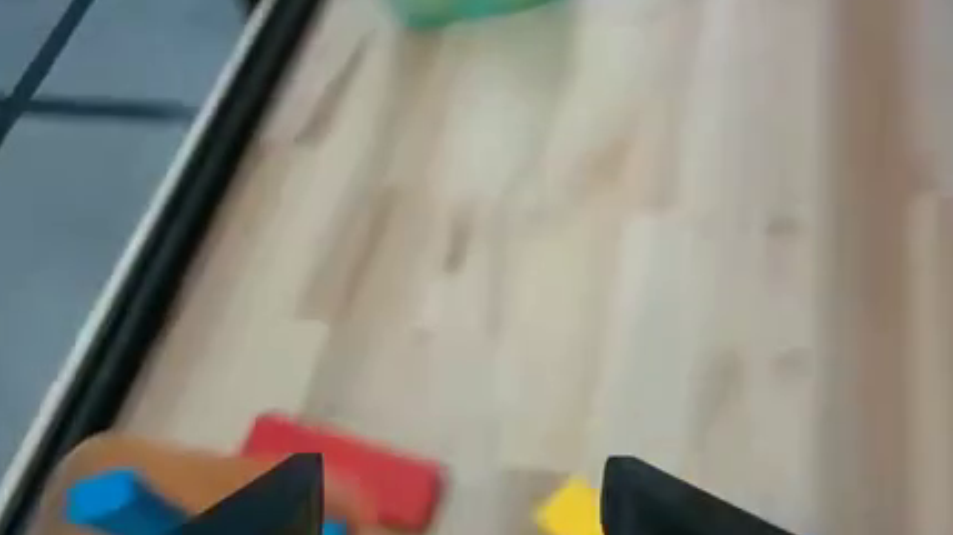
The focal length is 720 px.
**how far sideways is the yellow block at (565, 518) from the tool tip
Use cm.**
5.4 centimeters to the right to line up with the yellow block at (565, 518).

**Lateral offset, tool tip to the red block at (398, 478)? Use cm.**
My estimate is 1.2 centimeters to the left.

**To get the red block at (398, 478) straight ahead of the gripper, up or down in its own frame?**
For pointing at the red block at (398, 478), the required vertical shift in the gripper frame is down.

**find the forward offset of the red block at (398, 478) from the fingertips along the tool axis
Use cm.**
17.4 centimeters from the fingertips.

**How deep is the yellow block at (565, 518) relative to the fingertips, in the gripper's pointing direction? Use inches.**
Around 5.9 inches forward.

